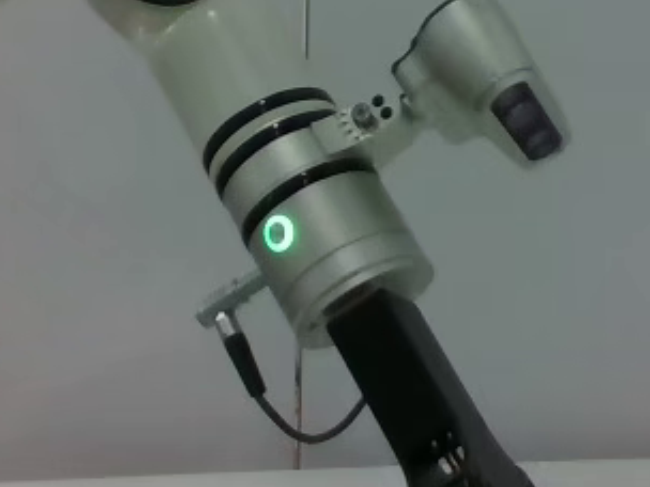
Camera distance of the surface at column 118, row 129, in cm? Approx. 76.3 cm.
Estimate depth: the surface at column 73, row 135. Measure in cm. Approx. 76.1 cm.
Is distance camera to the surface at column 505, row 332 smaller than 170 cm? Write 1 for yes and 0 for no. 1
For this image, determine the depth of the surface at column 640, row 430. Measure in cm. Approx. 83.4 cm.
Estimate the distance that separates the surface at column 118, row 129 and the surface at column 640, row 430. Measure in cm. Approx. 38.0 cm.
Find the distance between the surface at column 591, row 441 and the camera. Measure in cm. Approx. 83.3 cm.
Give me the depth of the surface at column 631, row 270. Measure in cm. Approx. 81.4 cm.
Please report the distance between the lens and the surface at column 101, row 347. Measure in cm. Approx. 78.6 cm.
